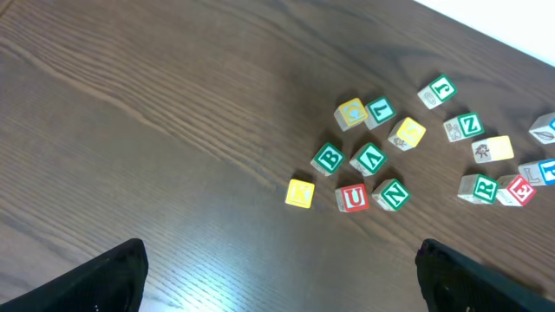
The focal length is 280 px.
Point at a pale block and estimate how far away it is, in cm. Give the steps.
Position in the image: (542, 129)
Edge pixels: (541, 116), (541, 142)
Span in pixels = 142 - 116 = 26 px
Physical span ~ 3.6 cm
Depth = focal length * physical span / span in pixels = 280 * 3.6 / 26 = 38.8 cm
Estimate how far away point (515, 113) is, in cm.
40.3
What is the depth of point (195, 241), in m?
0.36
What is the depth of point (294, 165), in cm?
37.7
